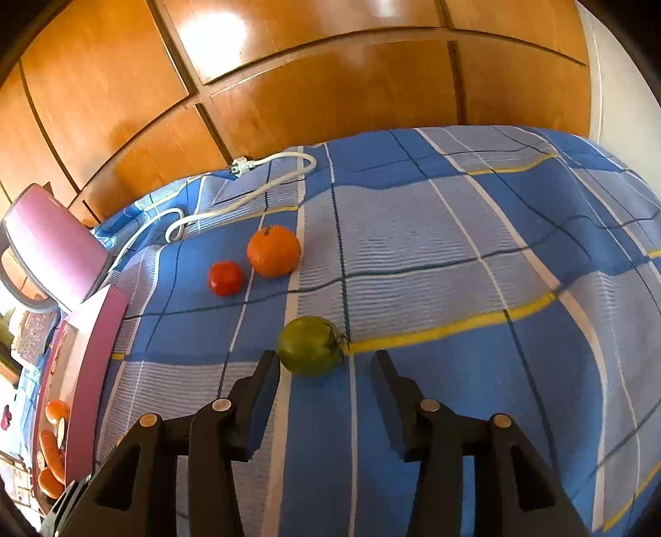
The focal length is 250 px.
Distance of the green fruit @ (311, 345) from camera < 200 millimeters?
yep
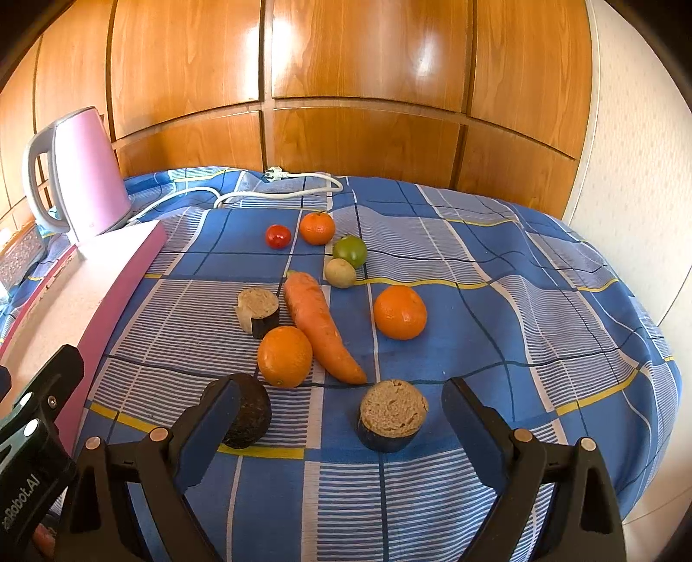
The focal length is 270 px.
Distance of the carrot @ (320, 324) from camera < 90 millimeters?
nope
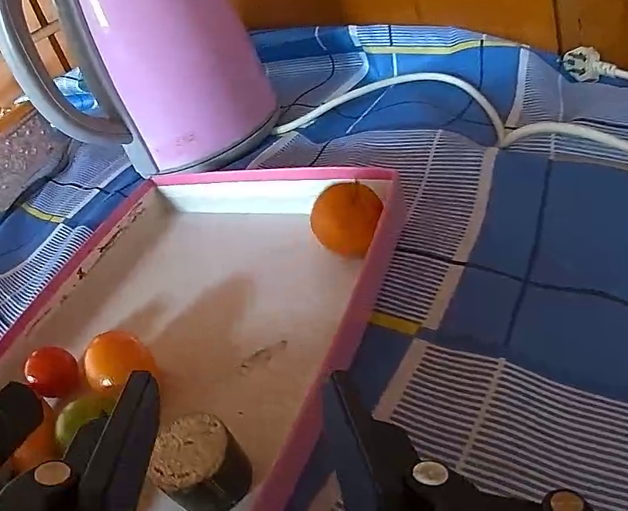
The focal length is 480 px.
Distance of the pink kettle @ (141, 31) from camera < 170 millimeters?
nope
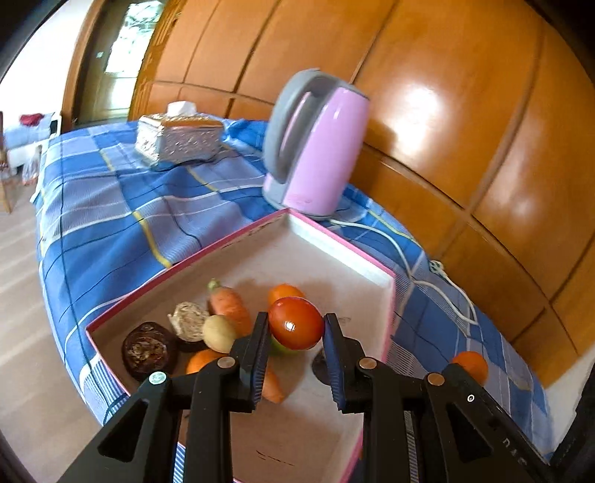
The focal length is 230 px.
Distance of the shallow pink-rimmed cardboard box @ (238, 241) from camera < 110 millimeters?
nope
